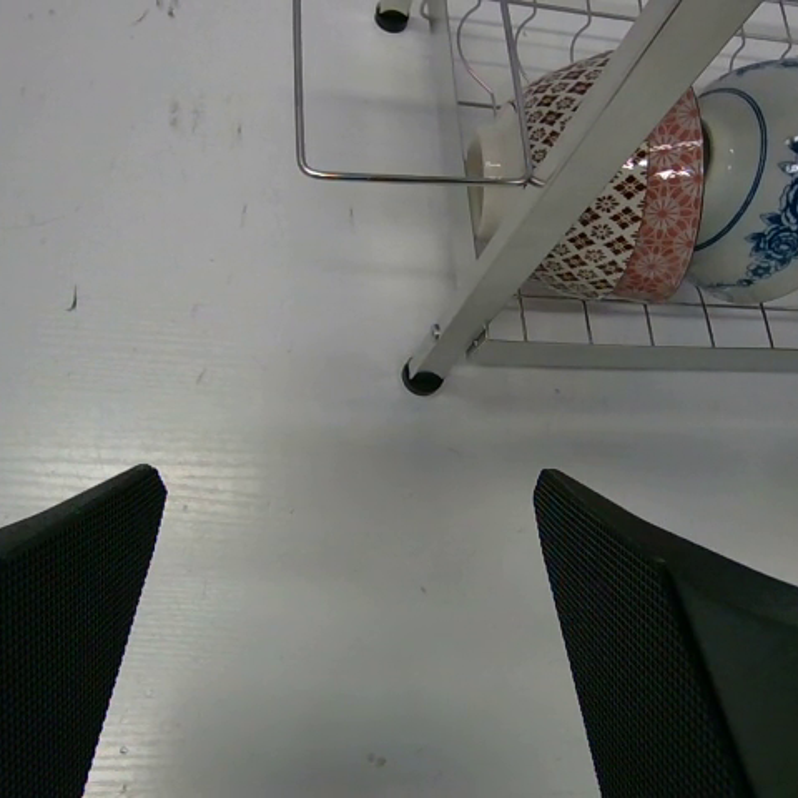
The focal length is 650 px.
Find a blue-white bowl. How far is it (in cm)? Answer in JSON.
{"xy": [785, 198], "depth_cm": 27.7}
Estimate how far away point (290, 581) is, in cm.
32.8
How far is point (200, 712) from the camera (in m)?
0.304
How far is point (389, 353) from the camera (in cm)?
37.3
